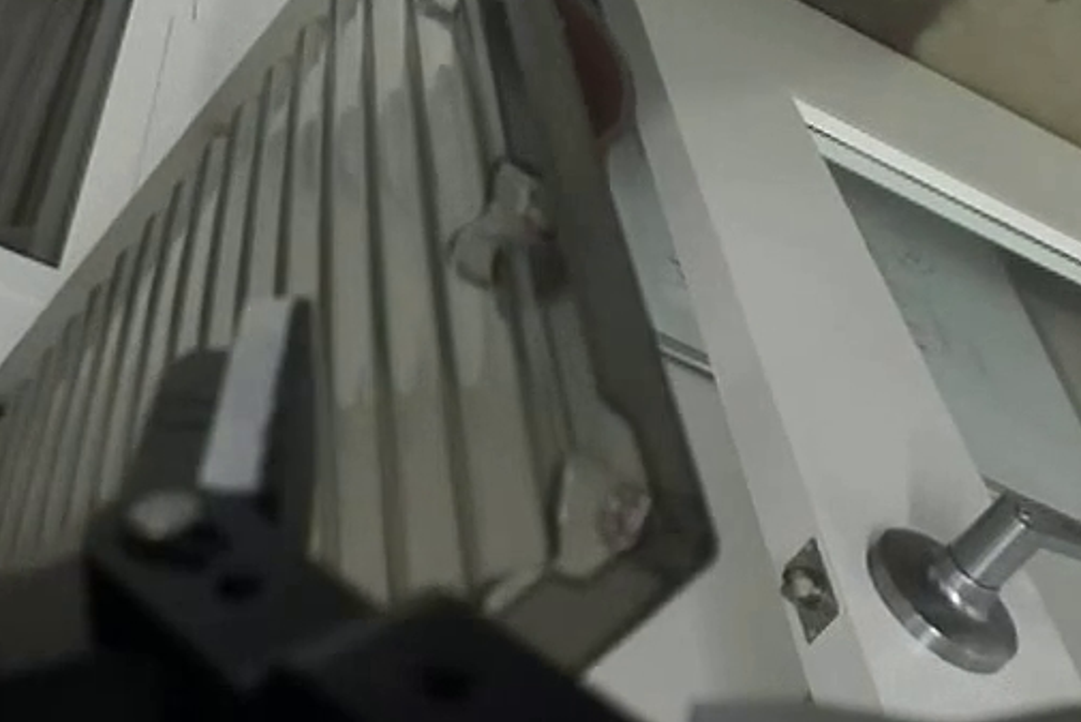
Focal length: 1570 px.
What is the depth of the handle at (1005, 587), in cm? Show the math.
True size ≈ 9.4 cm
Endpoints: (967, 670), (1044, 505)
Size in the image = √((1044 - 967)² + (670 - 505)²) = 182 px
Distance from the camera = focal length × true size / size in the image = 1570 × 9.4 / 182 = 81.1 cm
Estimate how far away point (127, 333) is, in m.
0.303
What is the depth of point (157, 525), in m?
0.114
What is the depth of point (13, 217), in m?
0.439
